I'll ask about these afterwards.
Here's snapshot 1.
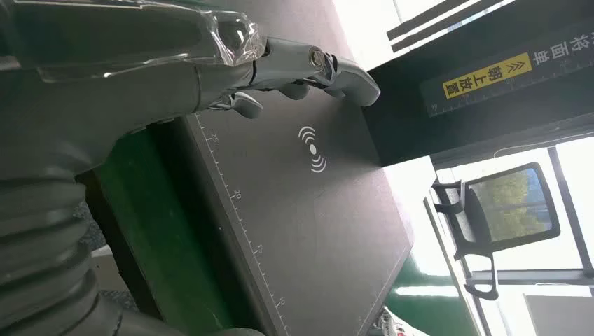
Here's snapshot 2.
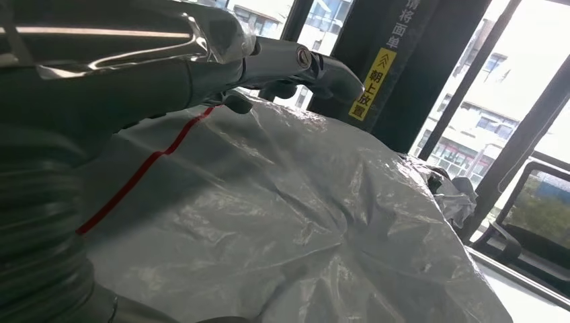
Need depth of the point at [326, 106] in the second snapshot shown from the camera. 43.7 centimeters.
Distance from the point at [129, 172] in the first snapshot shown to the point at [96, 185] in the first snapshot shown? 2.4 centimeters.
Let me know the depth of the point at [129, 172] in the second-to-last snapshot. 23.8 centimeters.
